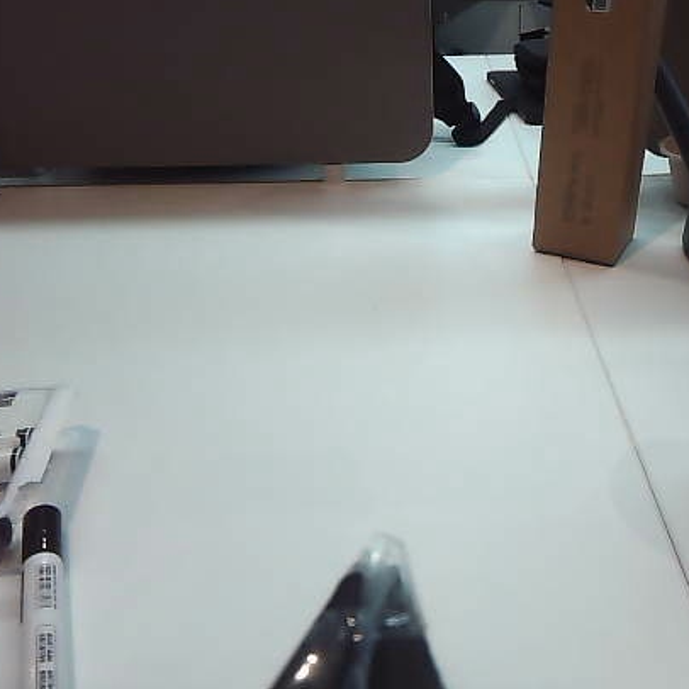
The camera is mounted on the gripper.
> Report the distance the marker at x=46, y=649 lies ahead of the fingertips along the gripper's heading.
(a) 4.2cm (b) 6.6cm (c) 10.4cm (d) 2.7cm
c
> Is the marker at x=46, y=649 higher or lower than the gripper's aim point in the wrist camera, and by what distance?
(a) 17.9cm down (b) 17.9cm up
a
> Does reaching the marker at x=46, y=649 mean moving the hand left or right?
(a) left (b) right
a
